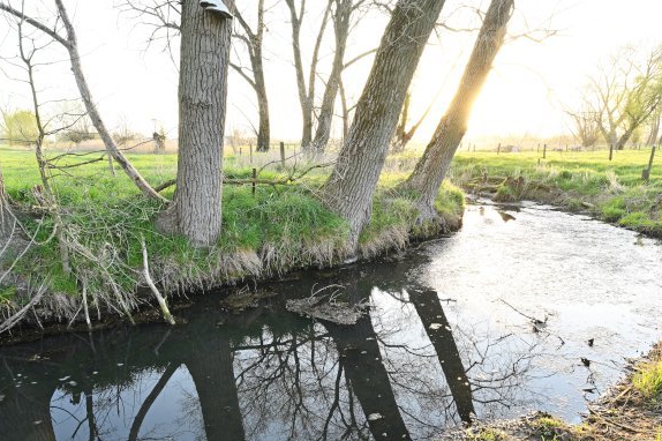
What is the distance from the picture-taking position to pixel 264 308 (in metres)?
5.90

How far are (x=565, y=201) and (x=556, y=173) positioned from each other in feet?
7.32

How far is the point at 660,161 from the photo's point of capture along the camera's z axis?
1973 centimetres

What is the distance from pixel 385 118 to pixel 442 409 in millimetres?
4654

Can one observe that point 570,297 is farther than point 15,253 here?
Yes

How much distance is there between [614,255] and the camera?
27.3ft

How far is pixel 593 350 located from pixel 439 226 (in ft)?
17.6

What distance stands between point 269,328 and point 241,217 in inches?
79.0

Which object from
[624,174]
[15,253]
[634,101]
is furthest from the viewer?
[634,101]

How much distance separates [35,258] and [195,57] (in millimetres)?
3035

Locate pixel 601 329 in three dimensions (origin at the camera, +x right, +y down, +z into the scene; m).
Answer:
(3.24, 1.32, 5.16)

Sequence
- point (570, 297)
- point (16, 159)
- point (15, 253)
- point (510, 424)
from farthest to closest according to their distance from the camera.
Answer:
point (16, 159)
point (570, 297)
point (15, 253)
point (510, 424)

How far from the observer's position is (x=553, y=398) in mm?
3806

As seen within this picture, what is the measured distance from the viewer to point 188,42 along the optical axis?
17.0 ft

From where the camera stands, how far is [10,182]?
6478 millimetres

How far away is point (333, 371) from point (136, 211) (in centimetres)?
355

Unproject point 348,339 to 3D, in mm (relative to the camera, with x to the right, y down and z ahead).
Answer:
(211, 1442, 5097)

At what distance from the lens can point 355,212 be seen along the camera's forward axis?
7.52 meters

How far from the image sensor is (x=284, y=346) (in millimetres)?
5015

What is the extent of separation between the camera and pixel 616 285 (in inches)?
261

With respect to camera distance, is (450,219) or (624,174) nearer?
(450,219)

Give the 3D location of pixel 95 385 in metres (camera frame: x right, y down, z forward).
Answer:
(-2.36, 1.64, 4.14)
